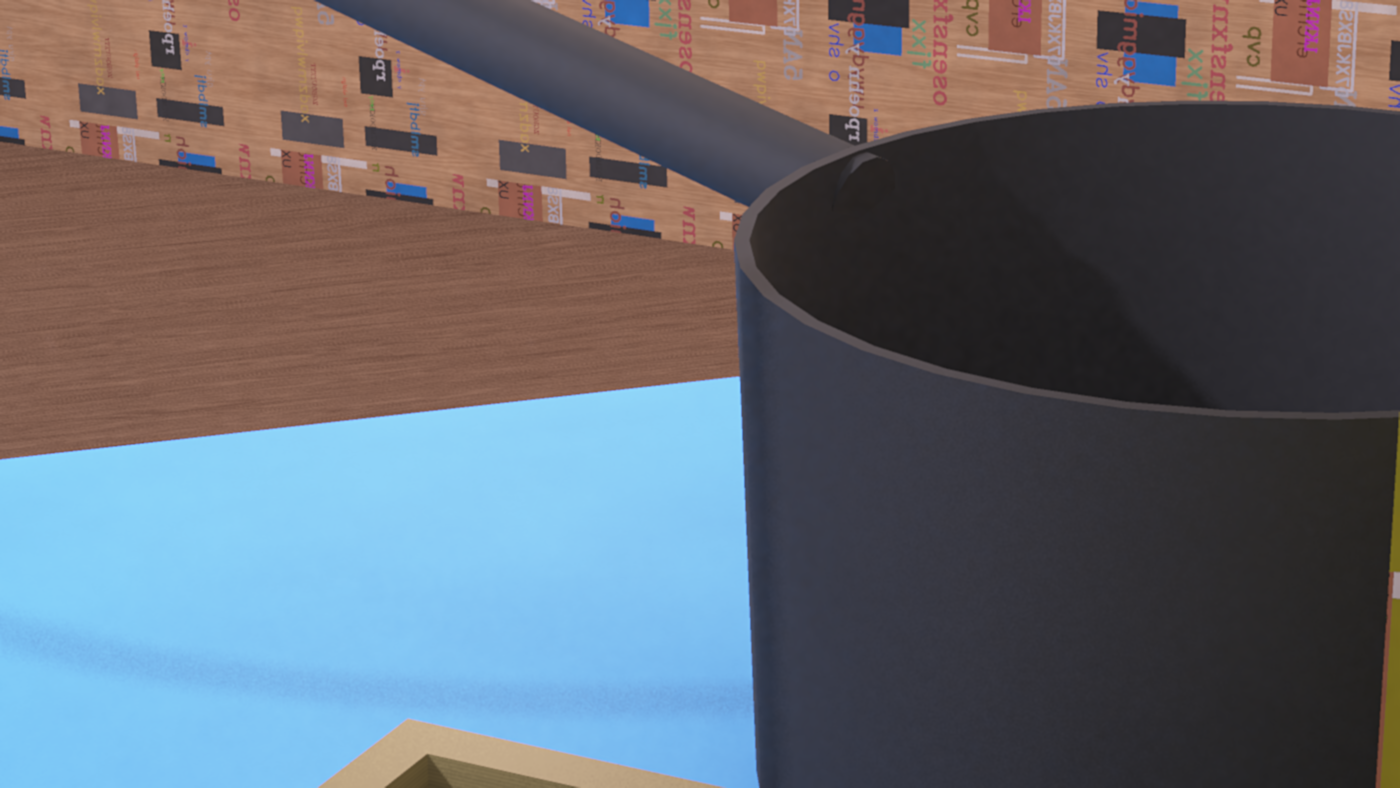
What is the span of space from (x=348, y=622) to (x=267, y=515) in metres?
0.071

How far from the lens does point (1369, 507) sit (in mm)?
520

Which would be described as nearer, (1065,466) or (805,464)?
(1065,466)

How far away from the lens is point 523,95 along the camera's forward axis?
2.362ft

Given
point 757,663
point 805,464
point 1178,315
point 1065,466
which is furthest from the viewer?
point 1178,315

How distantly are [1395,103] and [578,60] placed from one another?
2.343 metres

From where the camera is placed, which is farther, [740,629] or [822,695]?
[740,629]

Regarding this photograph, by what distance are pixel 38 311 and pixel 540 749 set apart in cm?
277.4

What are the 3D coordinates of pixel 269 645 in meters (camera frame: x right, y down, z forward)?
(-0.098, 0.057, 0.713)

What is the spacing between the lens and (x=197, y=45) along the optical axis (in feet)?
11.815

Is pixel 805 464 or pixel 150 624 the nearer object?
pixel 805 464

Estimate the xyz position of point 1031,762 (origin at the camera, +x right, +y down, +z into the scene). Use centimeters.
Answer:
(5.8, 6.5, 55.3)

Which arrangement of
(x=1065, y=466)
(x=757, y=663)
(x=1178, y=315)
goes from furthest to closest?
(x=1178, y=315) → (x=757, y=663) → (x=1065, y=466)

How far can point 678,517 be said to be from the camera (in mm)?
779

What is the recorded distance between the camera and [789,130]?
676 mm

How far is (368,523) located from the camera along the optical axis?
77.9 centimetres

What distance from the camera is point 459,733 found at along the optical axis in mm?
502

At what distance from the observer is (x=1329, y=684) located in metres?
0.532

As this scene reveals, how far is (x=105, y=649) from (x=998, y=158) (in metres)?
0.229

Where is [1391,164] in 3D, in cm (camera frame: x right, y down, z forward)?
(15.2, -5.0, 69.1)

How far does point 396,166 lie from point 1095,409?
9.958 feet

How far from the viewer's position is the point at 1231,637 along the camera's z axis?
53.0 centimetres

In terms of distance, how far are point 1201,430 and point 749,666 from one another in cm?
20.1
